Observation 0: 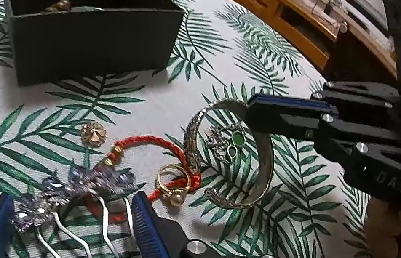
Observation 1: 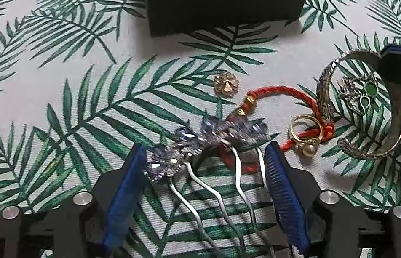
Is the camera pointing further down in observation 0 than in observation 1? no
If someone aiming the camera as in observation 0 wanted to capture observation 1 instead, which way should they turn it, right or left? left
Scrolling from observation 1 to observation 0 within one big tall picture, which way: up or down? up
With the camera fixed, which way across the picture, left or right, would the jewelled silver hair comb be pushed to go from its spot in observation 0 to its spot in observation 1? right
